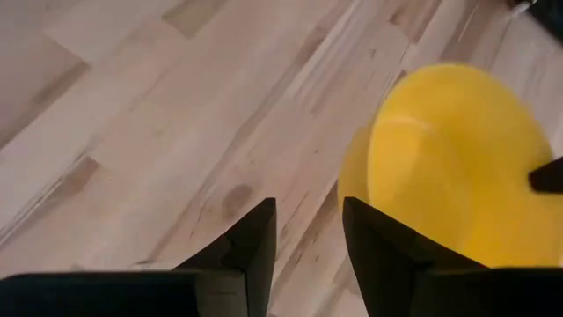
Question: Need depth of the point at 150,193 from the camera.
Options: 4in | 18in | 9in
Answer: 9in

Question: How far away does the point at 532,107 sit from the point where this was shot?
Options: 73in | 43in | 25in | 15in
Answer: 15in

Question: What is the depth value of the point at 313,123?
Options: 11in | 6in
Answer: 11in

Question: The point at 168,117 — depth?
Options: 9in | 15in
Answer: 9in

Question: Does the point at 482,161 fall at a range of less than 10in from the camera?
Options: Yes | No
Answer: Yes

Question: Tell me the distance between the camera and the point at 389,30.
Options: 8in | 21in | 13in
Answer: 13in

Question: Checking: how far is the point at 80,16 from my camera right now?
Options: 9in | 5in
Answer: 9in

